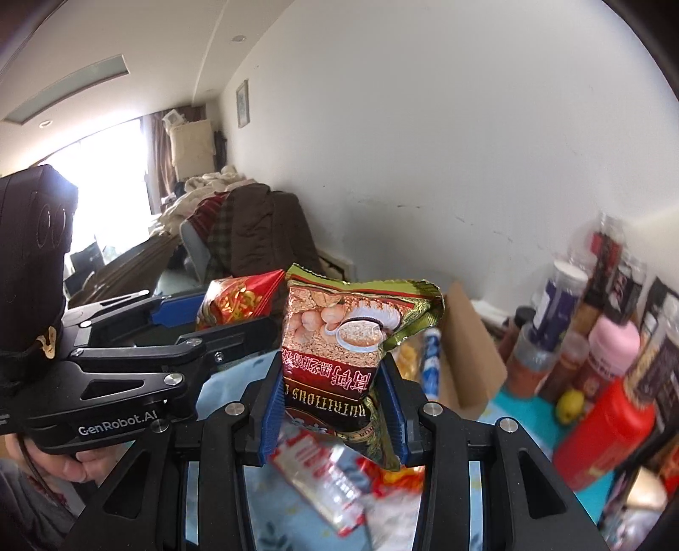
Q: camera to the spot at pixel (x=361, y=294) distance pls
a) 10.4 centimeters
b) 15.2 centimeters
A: a) 10.4 centimeters
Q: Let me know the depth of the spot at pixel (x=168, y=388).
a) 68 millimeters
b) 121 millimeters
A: a) 68 millimeters
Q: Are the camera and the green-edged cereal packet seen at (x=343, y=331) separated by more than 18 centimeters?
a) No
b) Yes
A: a) No
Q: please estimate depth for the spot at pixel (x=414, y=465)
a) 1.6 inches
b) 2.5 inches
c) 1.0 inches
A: b) 2.5 inches
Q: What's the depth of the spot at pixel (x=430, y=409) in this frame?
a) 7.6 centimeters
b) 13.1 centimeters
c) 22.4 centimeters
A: a) 7.6 centimeters
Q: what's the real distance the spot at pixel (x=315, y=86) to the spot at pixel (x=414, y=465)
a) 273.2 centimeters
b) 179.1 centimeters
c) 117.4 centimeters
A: c) 117.4 centimeters
